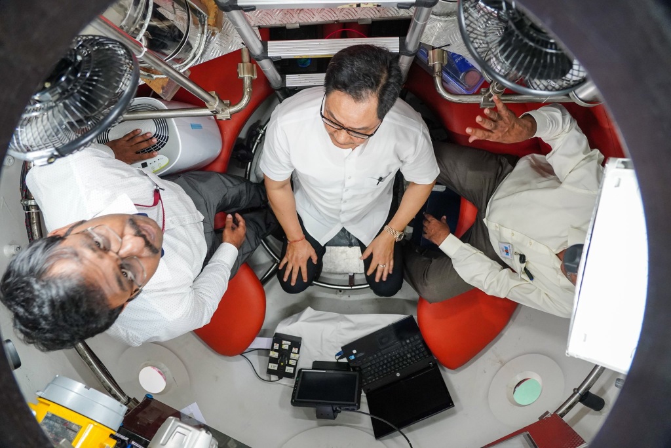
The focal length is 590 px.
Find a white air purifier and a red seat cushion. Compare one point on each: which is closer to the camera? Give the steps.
White air purifier: at (170, 138), depth ≈ 197.6 cm
Red seat cushion: at (463, 314), depth ≈ 221.1 cm
Depths: 197.6 < 221.1
Answer: white air purifier
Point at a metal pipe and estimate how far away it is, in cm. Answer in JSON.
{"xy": [484, 95], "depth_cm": 178.3}
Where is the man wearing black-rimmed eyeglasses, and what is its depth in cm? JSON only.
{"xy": [346, 168], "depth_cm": 186.1}
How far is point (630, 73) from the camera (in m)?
1.079
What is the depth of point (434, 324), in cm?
220.4
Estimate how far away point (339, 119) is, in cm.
159.8
